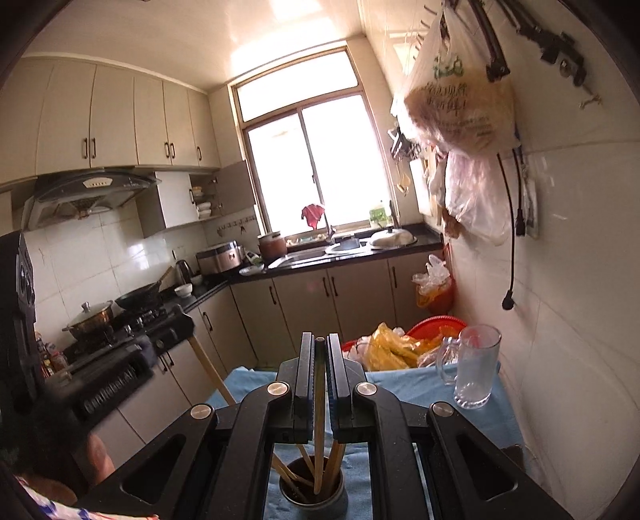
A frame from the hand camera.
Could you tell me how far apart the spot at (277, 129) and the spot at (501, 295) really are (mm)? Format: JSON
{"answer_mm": 2124}

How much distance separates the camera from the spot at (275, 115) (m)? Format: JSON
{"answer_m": 1.854}

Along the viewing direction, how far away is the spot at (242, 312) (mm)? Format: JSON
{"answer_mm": 1766}

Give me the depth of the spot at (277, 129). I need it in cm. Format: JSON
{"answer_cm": 191.6}

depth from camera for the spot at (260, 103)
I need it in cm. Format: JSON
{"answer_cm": 184.6}

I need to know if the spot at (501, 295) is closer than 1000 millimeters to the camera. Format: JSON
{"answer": true}

